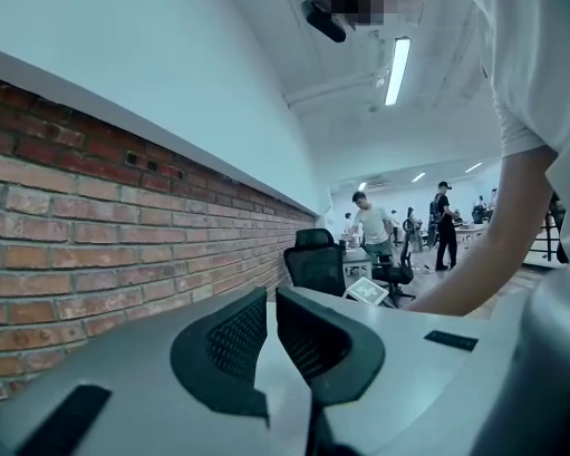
How much distance separates the camera from pixel column 315, row 80, in centimetres?
Pixel column 315, row 80 sits about 178.4 cm away.

What is the Euclidean distance between pixel column 315, row 80 and pixel column 415, row 127, in centimetres?
238.8 cm or so.

Does pixel column 263, row 236 lie farther from the camera than pixel column 250, row 144?
Yes.

I need to know which is nearer the camera, pixel column 415, row 127 or pixel column 272, row 156.
I'd say pixel column 272, row 156.

Find the distance between pixel column 356, row 148 and the camera. Measure in centimetres.
It's 306.3 cm away.

Find the depth of pixel column 266, row 136. Measure in centimetres.
Looks like 102.3 cm.

